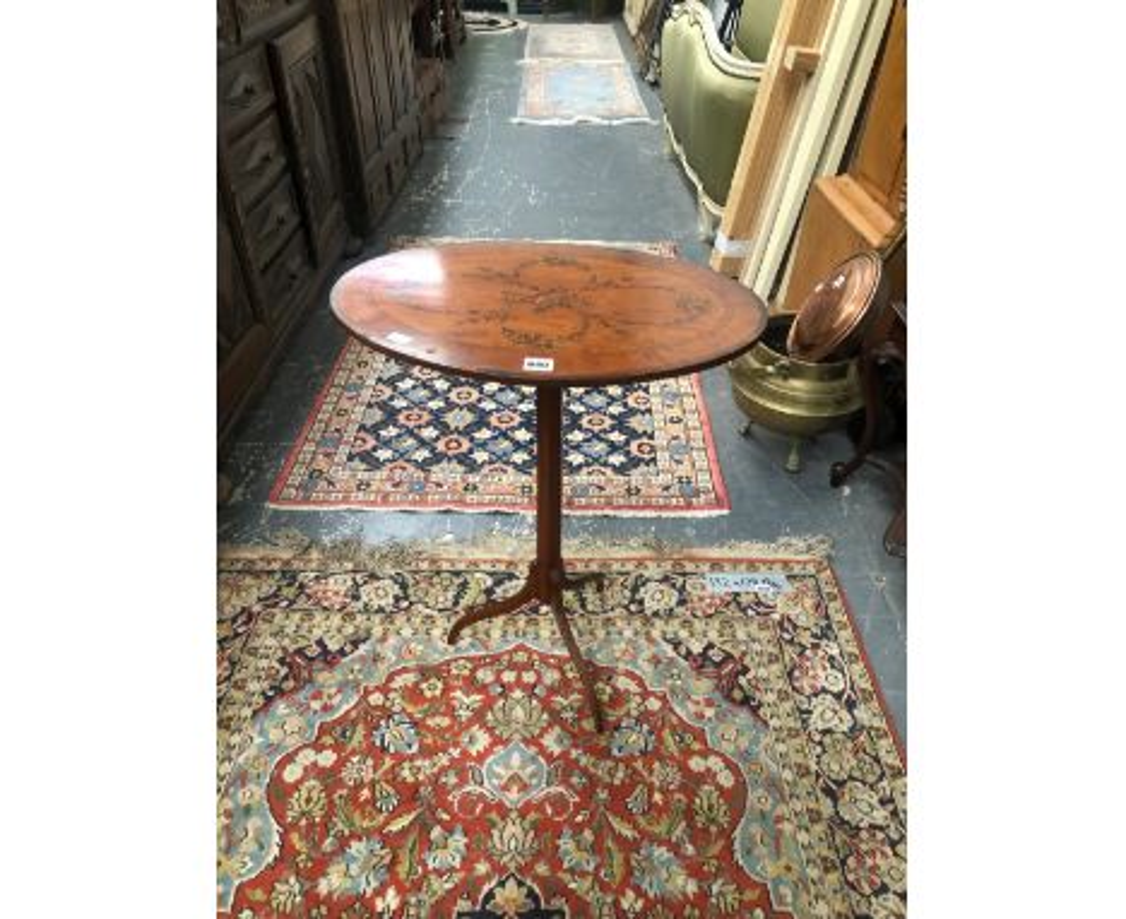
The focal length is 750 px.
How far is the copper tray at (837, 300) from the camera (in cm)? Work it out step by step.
Edges: (878, 253), (802, 361)
Physical size ≈ 35.8 cm
Size in pixels = sqrt((878 - 802)^2 + (361 - 253)^2) = 132 px
Depth = focal length * physical size / size in pixels = 750 * 35.8 / 132 = 203.4 cm
